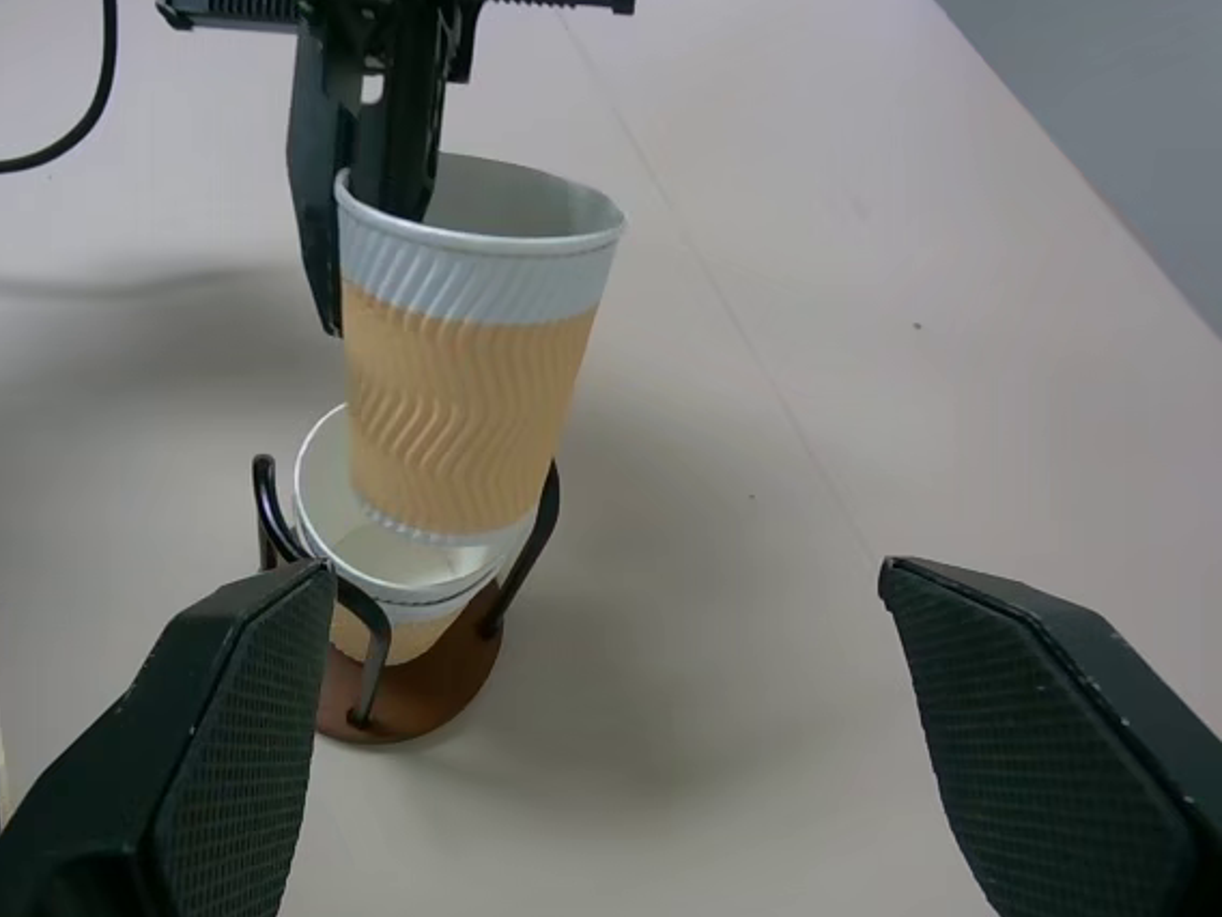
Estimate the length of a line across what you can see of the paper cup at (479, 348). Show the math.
Physical size ≈ 5.7 cm
Edges: (347, 355), (585, 343)
Size in pixels = √((585 - 347)² + (355 - 343)²) = 238 px
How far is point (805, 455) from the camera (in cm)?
45.1
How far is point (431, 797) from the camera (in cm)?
32.3
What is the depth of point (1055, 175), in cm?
65.5
